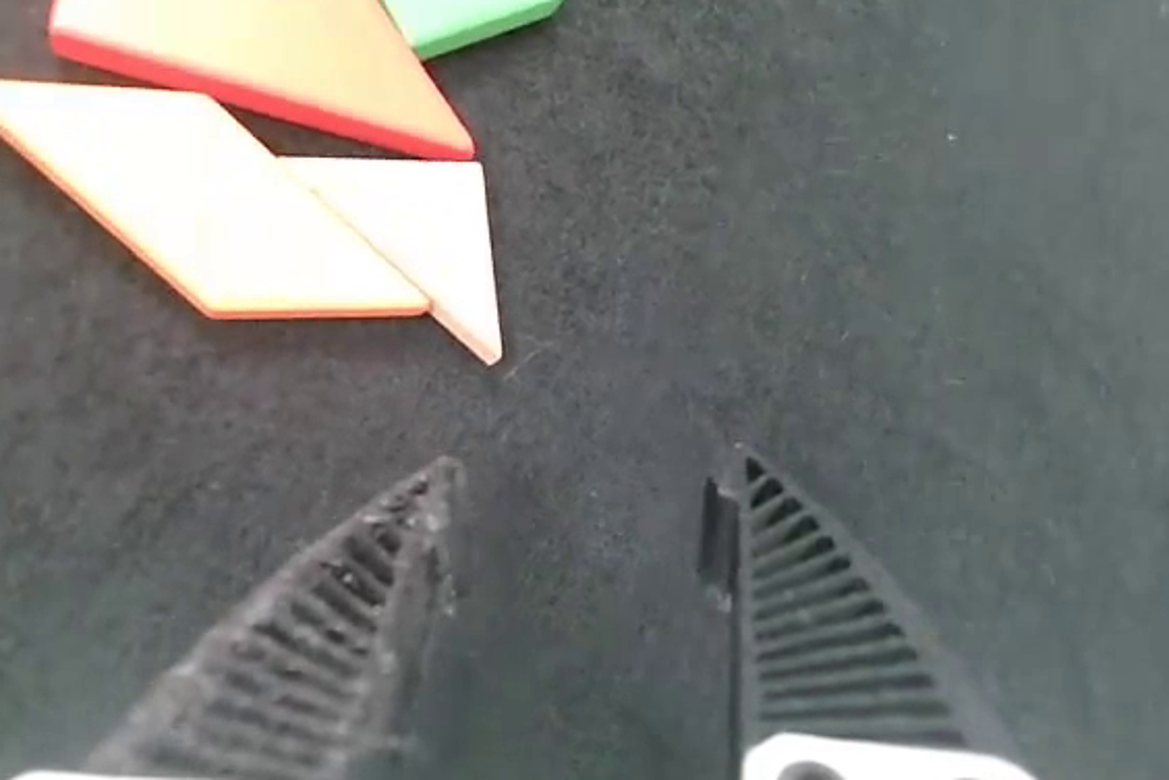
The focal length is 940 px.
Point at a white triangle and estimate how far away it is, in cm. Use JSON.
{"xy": [415, 235], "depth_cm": 15.3}
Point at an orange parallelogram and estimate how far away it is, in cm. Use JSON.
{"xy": [189, 196], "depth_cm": 14.0}
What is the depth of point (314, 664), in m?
0.092
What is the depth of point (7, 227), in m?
0.136
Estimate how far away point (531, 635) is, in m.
0.154
